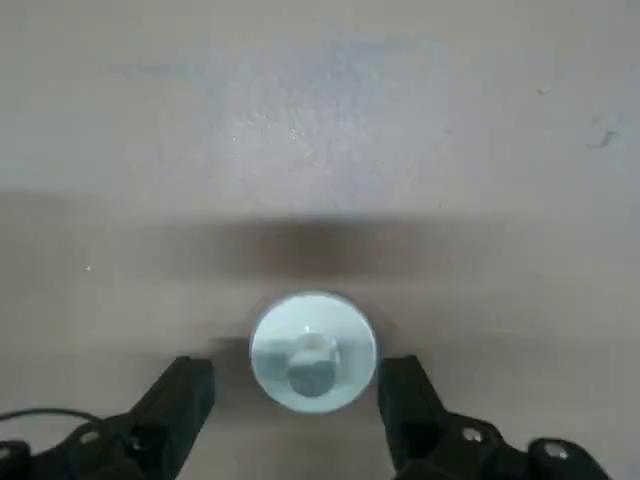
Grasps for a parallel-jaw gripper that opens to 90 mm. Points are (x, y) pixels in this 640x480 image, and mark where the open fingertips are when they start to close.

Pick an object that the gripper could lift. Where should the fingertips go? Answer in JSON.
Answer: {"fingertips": [[228, 344], [397, 355]]}

